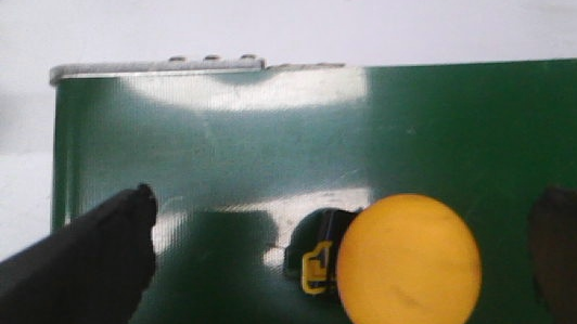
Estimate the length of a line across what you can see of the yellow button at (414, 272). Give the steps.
Real size ≈ 4.1 cm
Opposite edges: (336, 272), (481, 272)
Size in the image = 481 − 336 = 145 px
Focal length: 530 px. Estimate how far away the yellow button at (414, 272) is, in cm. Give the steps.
Depth = focal length × real size ÷ size in the image = 530 × 4.1 ÷ 145 = 15.0 cm
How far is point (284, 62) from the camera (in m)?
0.290
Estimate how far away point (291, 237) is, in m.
0.203
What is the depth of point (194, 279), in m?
0.194
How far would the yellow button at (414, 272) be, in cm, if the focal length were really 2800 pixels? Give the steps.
Depth = focal length × real size ÷ size in the image = 2800 × 4.1 ÷ 145 = 79.2 cm
